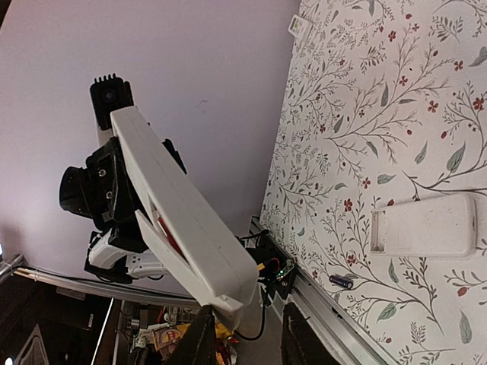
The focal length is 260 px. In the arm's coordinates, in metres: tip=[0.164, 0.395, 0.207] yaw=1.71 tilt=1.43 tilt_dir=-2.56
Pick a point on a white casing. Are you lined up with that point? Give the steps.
White casing: pixel (217, 270)
Going straight down, the gripper lands at: (248, 314)
Error right in the image: about 0.018 m, after correcting for the viewing angle (in raw pixels, the point is left of the landing spot)
Error up in the image: about 0.012 m
Image right, in the arm's axes = (cos(yaw), sin(yaw)) = (cos(1.71), sin(1.71)) = (-0.139, 0.990)
Image up, in the arm's axes = (-sin(yaw), cos(yaw)) = (-0.990, -0.139)
Move = error right * image right + error up * image up = 0.018 * (-0.139, 0.990) + 0.012 * (-0.990, -0.139) = (-0.014, 0.016) m
New position = tip + move = (0.164, 0.395) + (-0.014, 0.016) = (0.150, 0.411) m
Distance to move = sqrt((-0.014)^2 + 0.016^2) = 0.021 m
Lined up (within 0.02 m)? 0.021 >= 0.02, so no
